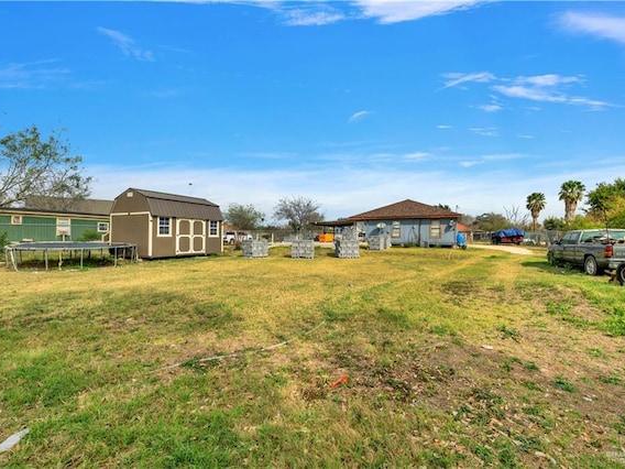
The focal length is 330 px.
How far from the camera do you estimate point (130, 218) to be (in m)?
18.6

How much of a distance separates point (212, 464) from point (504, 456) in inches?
82.0

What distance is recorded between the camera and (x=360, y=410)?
300cm

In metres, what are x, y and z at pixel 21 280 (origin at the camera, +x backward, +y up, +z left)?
(-10.80, -1.49, 9.44)

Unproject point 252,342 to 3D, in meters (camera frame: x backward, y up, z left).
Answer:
(-4.82, -1.59, 0.87)

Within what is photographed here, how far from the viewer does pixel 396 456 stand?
2367mm

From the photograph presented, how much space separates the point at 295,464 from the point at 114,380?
2.40m

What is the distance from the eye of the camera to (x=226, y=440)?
2.55m

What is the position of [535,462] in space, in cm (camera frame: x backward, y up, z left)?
(-228, -160, -157)

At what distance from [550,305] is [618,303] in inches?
48.1

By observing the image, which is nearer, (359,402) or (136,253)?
(359,402)

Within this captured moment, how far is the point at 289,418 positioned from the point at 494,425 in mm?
1732

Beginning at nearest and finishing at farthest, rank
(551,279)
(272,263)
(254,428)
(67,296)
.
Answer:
1. (254,428)
2. (67,296)
3. (551,279)
4. (272,263)

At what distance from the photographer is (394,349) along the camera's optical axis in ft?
14.8

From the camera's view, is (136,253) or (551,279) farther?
(136,253)

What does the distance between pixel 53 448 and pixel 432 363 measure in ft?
12.4

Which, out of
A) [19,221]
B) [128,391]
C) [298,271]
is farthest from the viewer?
[19,221]

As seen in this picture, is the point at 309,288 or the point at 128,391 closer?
the point at 128,391

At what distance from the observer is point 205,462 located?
230 cm

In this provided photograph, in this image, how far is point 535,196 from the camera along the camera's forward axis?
47.8 meters

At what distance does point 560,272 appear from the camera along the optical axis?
40.1 feet

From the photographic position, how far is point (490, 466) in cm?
225

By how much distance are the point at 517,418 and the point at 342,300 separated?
5.04 metres
